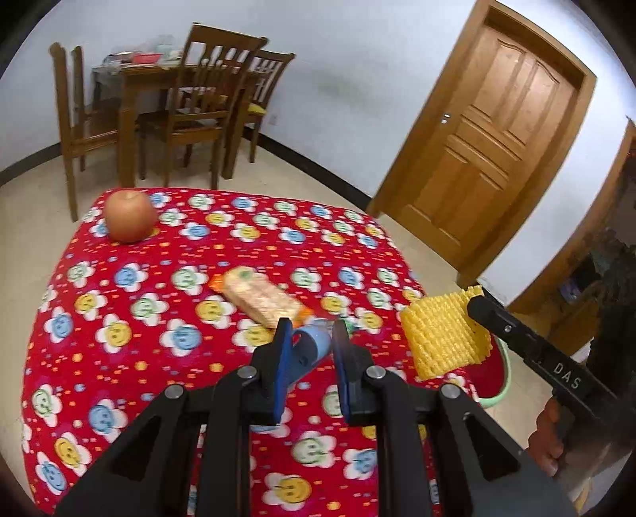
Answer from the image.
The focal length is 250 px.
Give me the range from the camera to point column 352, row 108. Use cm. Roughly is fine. Depth: 151 cm.
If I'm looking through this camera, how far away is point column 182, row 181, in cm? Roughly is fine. That's 131 cm.
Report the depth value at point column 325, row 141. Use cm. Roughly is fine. Its depth is about 176 cm.
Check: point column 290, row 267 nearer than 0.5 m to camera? Yes
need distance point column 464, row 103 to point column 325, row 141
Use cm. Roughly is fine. Around 113 cm, point to point.
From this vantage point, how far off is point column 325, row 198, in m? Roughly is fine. Point column 325, row 198 sits about 1.76 m away.
